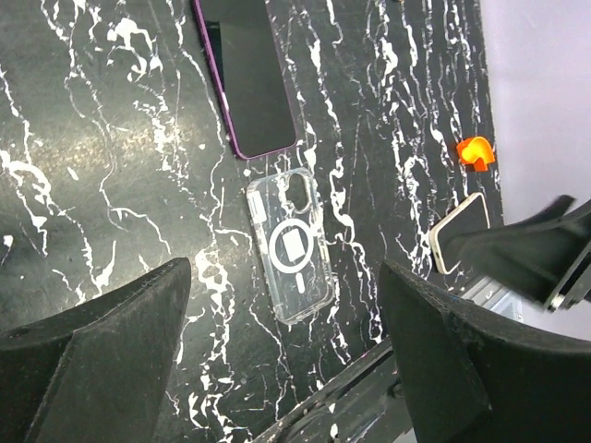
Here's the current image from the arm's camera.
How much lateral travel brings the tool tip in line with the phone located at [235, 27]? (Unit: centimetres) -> 4.7 centimeters to the left, more or less.
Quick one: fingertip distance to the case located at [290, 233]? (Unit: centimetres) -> approx 22.3 centimeters
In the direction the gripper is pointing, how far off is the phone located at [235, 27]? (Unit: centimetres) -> Something like 25.8 centimeters.
